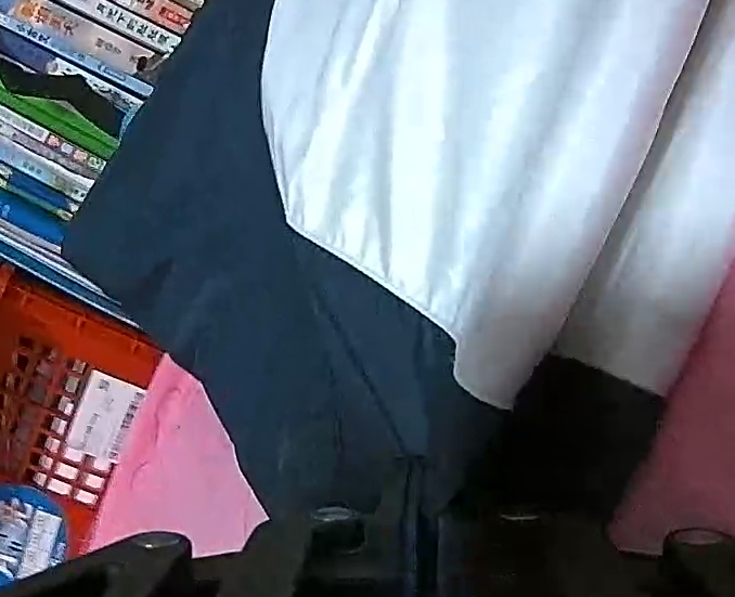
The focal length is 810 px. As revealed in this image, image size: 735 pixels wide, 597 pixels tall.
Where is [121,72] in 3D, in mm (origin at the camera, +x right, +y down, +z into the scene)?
(-156, -140, 482)

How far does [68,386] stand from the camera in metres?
0.485

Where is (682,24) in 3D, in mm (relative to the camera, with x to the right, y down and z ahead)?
(52, -46, 124)

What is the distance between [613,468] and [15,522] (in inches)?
19.42

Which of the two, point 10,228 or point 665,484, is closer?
point 665,484

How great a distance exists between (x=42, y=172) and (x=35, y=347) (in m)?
0.105

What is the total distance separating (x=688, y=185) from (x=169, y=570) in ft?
0.327

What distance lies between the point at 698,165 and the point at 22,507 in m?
0.505

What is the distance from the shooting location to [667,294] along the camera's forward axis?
12.7 centimetres

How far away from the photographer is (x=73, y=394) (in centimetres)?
48.8

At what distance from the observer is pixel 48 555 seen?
52.0 cm

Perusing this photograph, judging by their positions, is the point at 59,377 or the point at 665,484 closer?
the point at 665,484

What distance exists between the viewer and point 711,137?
0.127 meters

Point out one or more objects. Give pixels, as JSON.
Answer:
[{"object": "folded garment", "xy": [480, 53]}]

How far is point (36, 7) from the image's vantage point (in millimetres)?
460

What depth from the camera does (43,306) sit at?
46.4cm

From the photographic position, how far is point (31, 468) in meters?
0.499
